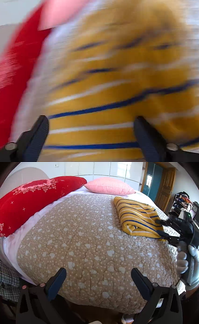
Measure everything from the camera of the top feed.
Which of the two, the spot at [49, 53] or the spot at [33, 6], is further from the camera? spot at [33, 6]
Tell me which of the spot at [198, 10] and the spot at [42, 161] is more distant from the lens. spot at [42, 161]
How much distance separates the camera from the spot at [6, 122]? Use inches. 21.8
